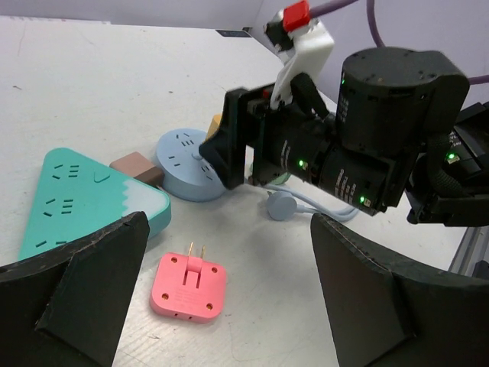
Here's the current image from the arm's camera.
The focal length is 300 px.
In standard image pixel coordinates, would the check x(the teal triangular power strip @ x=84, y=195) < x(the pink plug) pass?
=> yes
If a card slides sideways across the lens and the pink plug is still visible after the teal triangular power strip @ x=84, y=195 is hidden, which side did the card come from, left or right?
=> left
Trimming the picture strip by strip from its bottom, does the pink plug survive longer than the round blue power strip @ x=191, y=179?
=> no
